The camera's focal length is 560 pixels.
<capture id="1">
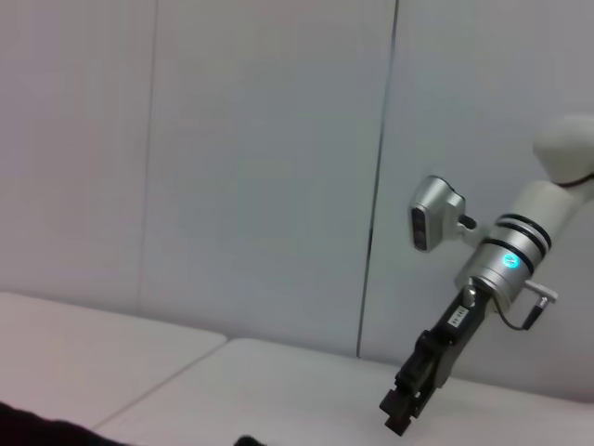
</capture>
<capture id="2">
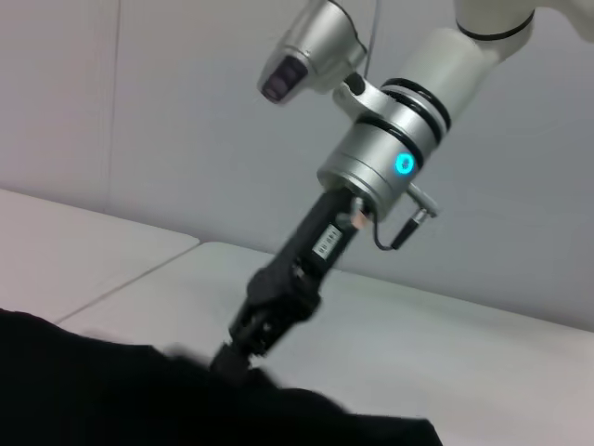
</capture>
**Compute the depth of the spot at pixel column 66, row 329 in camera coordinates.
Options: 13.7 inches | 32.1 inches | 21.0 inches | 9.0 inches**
21.0 inches

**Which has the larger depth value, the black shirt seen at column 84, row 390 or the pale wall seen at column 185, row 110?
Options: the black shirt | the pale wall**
the pale wall

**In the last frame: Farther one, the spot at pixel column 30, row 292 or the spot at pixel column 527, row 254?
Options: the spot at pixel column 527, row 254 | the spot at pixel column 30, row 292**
the spot at pixel column 527, row 254

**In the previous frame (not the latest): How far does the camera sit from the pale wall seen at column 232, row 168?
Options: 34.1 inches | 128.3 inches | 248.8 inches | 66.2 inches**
34.1 inches

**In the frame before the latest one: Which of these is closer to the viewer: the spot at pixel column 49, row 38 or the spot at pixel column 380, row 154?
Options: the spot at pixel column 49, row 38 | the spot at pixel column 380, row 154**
the spot at pixel column 380, row 154

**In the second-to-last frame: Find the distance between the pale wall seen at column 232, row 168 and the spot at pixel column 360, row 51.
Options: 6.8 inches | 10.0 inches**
10.0 inches

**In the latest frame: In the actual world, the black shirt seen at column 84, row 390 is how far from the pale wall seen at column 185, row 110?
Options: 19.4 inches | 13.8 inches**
19.4 inches

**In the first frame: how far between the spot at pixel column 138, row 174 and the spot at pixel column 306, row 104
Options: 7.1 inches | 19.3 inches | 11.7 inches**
11.7 inches

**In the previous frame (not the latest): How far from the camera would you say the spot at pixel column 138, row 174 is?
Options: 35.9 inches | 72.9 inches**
35.9 inches

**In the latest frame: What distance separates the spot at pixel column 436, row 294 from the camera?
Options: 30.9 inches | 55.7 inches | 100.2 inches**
30.9 inches

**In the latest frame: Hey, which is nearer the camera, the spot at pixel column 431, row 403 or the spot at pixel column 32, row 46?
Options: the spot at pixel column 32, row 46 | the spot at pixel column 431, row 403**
the spot at pixel column 431, row 403

